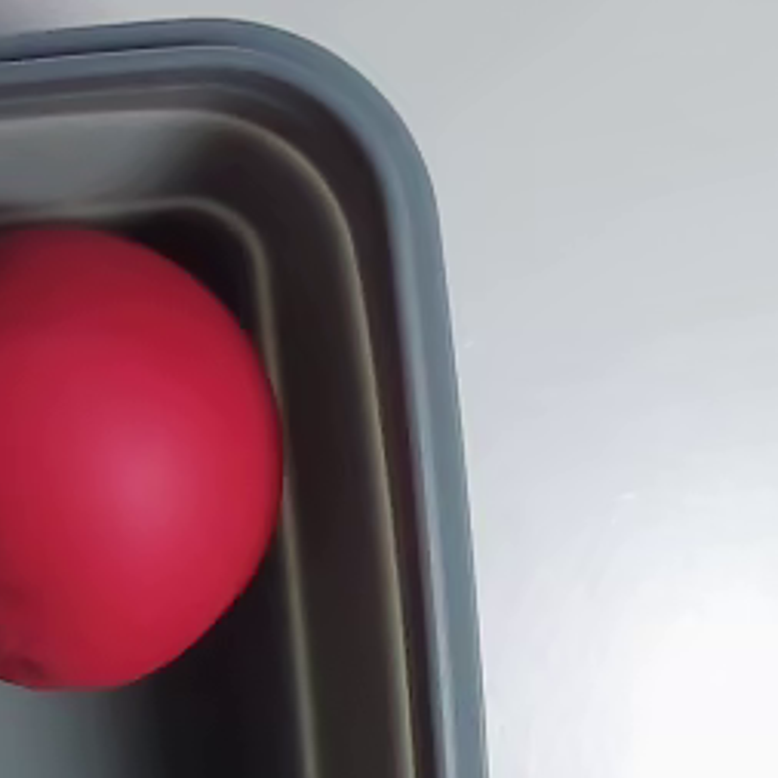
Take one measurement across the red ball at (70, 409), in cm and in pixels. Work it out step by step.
Actual size ≈ 6.3 cm
Endpoints: (70, 229), (70, 690)
Apparent size = 690 − 229 = 461 px
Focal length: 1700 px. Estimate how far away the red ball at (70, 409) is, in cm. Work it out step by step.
Distance from the camera = focal length × actual size / apparent size = 1700 × 6.3 / 461 = 23.2 cm
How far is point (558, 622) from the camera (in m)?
0.292
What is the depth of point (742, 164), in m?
0.296
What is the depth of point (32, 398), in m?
0.211
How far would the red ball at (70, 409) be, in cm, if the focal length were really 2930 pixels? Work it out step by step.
Distance from the camera = focal length × actual size / apparent size = 2930 × 6.3 / 461 = 40.0 cm
